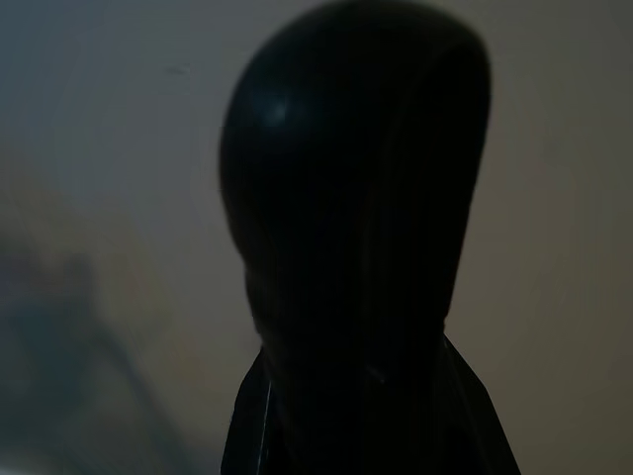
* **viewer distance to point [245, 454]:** 66 mm
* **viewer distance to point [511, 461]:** 69 mm
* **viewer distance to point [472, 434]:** 70 mm
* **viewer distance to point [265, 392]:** 72 mm
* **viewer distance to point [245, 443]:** 68 mm
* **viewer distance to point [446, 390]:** 75 mm
